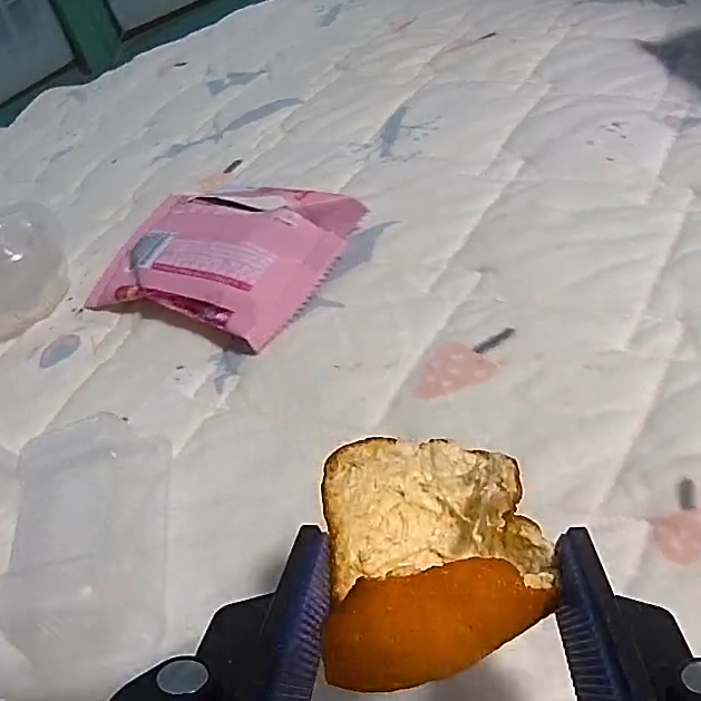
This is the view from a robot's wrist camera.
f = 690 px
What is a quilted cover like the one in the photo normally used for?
It is normally used to cover a bed or keep someone warm.

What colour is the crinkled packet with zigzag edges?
Pink

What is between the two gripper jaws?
A piece that looks like bread or orange peel is between the gripper jaws.

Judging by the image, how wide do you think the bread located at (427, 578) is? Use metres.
0.037

